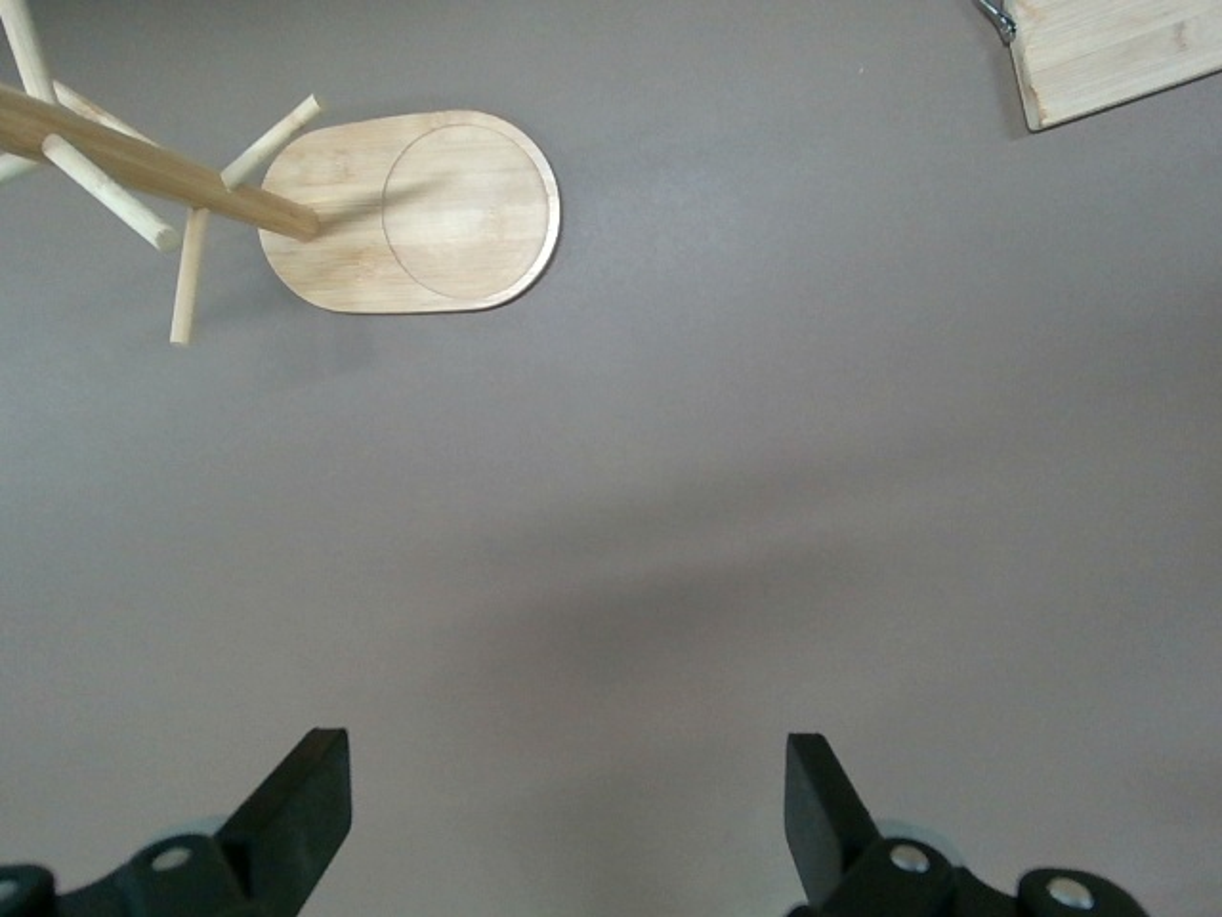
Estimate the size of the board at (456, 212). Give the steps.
True size ≈ 17.6 cm
Edge pixels: (314, 212), (558, 212)
Size in pixels = 558 - 314 = 244 px
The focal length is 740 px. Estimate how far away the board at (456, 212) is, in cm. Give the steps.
Depth = focal length · true size / size in pixels = 740 · 17.6 / 244 = 53.4 cm
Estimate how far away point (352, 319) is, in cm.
54.6
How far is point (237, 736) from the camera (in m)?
0.605
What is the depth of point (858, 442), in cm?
54.5
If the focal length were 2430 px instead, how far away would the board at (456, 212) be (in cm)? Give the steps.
Depth = focal length · true size / size in pixels = 2430 · 17.6 / 244 = 175.3 cm
